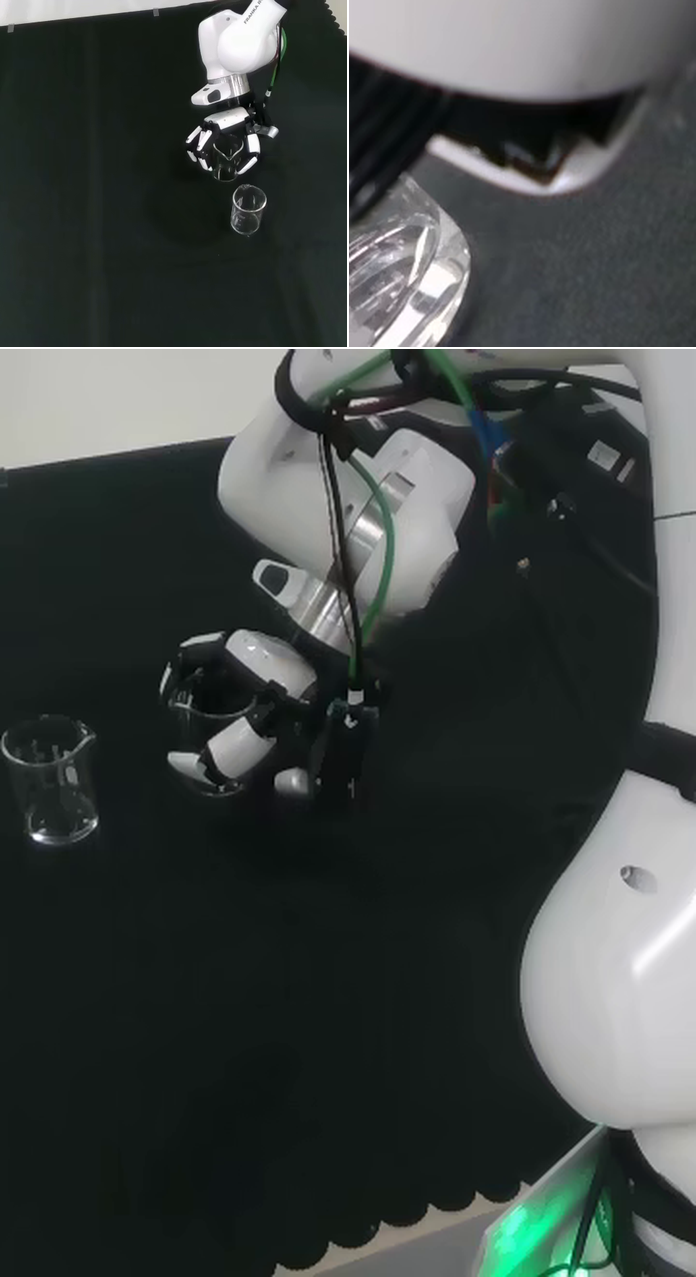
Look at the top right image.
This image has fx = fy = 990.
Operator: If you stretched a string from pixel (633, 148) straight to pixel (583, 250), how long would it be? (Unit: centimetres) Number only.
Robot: 2.8
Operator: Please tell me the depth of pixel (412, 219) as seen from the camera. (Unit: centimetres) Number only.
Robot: 20.9
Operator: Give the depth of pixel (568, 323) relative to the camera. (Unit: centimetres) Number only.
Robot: 15.9
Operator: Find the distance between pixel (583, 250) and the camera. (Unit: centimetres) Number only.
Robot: 17.5
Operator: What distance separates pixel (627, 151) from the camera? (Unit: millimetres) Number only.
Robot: 194
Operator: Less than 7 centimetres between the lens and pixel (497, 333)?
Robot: No
